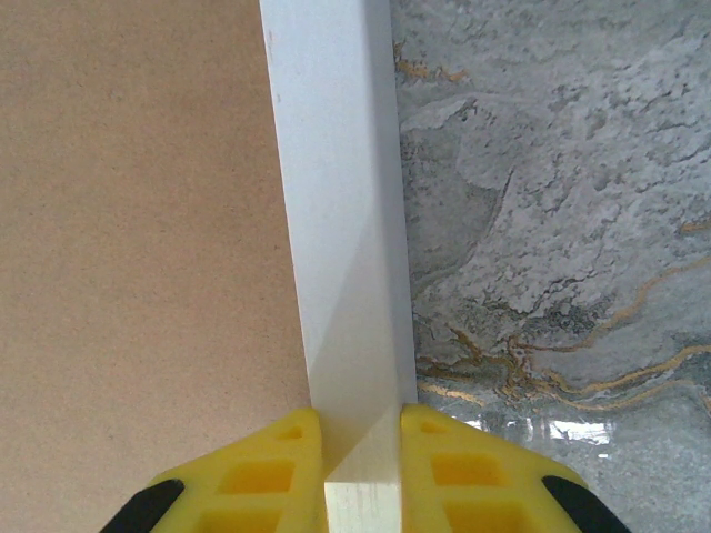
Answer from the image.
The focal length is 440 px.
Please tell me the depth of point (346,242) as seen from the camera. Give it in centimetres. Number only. 8.2
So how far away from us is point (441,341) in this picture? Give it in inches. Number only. 4.1
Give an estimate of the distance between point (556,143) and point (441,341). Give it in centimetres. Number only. 5.1
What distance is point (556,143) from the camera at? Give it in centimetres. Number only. 8.9
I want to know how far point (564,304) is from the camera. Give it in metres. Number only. 0.096
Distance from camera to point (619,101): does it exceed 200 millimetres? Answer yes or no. no
